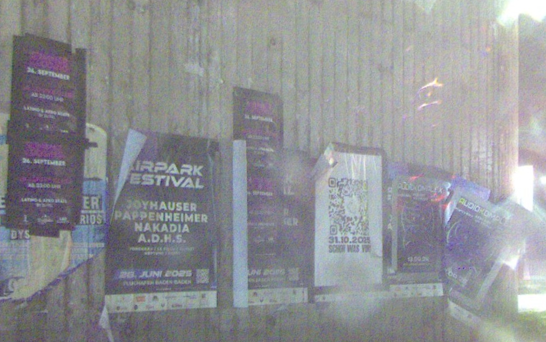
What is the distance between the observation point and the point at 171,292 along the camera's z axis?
9.24 ft

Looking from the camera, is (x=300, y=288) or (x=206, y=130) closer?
(x=206, y=130)

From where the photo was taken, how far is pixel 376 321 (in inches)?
142

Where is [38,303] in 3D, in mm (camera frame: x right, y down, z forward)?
(-1016, 549, 2404)

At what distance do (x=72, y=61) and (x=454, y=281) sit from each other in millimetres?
2788

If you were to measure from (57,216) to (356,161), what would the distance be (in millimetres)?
1869

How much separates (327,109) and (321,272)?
36.9 inches

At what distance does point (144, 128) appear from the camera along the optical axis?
281cm

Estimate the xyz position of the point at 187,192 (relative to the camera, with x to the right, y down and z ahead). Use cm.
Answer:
(-43, 11, 290)

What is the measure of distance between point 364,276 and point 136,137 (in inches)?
65.1

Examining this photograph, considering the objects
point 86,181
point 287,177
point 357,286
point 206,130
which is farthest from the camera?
point 357,286

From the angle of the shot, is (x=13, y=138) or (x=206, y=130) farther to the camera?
(x=206, y=130)

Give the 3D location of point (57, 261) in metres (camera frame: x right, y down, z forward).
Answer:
(-0.96, 0.38, 2.51)

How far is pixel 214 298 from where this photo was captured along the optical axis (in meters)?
2.96

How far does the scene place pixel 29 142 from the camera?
2.49 meters

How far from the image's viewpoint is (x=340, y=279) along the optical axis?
347 centimetres

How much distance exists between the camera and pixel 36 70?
2.52 metres

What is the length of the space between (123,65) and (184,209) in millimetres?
716

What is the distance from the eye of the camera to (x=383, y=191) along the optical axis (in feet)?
12.3

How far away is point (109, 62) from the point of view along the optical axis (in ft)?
8.99

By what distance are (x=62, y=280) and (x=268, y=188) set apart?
1.22 meters

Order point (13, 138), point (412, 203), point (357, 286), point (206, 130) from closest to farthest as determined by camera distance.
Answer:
point (13, 138), point (206, 130), point (357, 286), point (412, 203)
